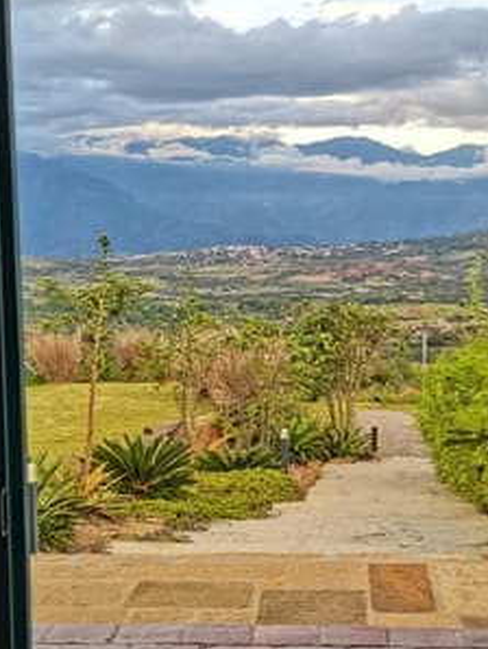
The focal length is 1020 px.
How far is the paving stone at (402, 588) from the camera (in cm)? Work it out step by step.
Edges: (368, 589), (433, 589)
True size ≈ 26.3 cm
Size in pixels = 433 - 368 = 65 px
Distance = focal length · true size / size in pixels = 1020 · 26.3 / 65 = 412.7 cm
